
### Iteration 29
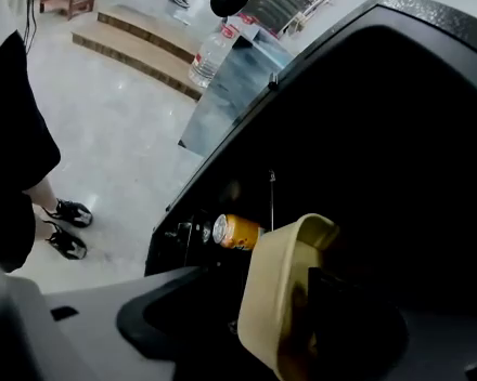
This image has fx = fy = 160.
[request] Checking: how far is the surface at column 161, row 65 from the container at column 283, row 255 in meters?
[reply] 1.675 m

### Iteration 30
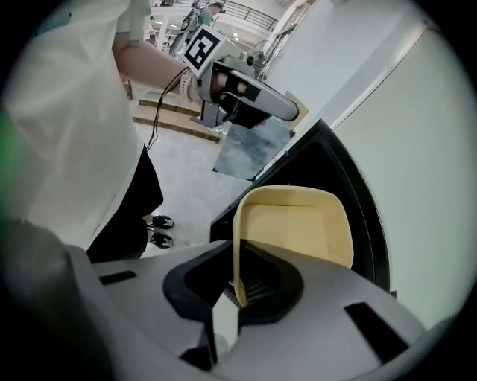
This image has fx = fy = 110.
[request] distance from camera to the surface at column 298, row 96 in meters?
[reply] 0.853 m
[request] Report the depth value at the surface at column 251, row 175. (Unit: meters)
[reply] 1.350 m
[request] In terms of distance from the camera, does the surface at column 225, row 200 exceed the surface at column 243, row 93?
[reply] Yes
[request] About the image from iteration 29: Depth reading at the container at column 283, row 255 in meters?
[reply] 0.086 m
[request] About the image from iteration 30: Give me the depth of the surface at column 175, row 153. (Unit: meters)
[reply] 1.200 m
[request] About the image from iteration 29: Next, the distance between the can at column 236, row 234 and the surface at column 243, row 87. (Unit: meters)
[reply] 0.690 m
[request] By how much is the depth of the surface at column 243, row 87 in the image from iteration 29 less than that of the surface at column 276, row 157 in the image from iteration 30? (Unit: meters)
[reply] 0.370 m
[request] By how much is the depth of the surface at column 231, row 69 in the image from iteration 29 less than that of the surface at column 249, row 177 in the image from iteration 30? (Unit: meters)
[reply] 0.752 m
